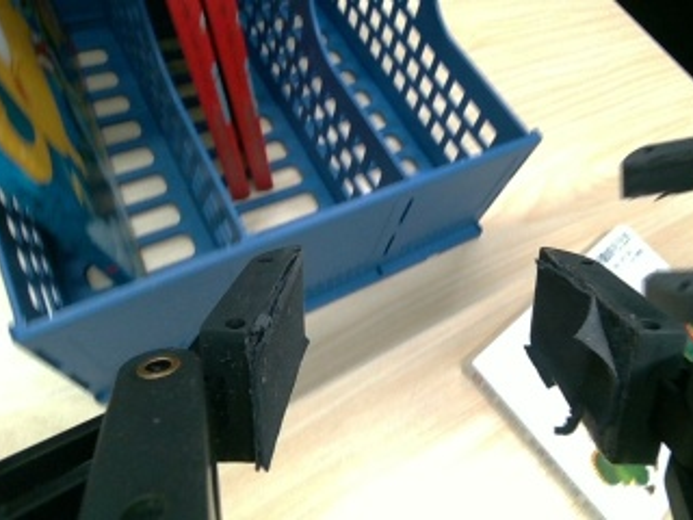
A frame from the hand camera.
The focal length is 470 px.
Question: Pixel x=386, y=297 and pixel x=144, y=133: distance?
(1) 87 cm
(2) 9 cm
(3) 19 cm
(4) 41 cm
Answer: 3

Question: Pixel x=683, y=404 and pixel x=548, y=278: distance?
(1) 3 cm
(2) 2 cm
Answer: 1

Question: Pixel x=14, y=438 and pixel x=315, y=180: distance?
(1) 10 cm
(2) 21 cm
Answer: 2

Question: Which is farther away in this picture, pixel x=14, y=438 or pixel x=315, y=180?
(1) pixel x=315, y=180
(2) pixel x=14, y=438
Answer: 1

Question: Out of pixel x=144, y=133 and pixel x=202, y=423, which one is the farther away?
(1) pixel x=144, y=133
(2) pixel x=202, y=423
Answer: 1

